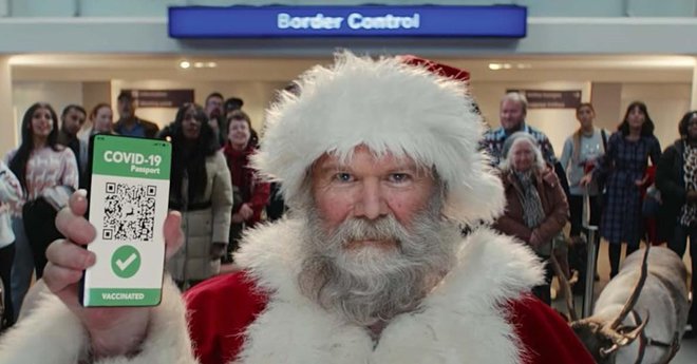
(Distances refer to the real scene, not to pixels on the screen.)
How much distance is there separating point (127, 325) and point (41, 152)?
9.96 feet

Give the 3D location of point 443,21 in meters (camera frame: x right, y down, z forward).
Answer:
(0.81, -1.38, 6.14)

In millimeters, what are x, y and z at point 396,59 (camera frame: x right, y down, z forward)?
(97, -246, 1438)

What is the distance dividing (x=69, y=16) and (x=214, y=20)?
1.41 m

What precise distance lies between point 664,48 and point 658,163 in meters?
2.08

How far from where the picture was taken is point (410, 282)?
129 centimetres

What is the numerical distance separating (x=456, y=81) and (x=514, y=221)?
253 centimetres

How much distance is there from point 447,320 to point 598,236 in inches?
161

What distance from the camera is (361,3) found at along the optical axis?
641 centimetres

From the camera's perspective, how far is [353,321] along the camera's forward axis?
127 centimetres

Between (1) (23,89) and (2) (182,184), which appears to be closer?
(2) (182,184)

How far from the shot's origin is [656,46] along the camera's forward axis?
6109 millimetres

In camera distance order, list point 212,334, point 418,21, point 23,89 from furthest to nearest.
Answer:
point 23,89
point 418,21
point 212,334

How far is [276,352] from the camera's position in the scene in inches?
48.4

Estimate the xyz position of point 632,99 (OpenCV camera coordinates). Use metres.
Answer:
(3.53, -1.03, 8.91)

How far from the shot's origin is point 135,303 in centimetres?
107

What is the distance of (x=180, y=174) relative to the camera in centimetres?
375

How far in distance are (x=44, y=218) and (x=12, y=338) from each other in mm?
2687

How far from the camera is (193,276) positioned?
381 cm

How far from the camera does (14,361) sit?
116 cm

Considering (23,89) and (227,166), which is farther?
(23,89)

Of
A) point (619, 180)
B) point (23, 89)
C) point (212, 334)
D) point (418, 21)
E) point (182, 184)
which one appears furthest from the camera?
point (23, 89)
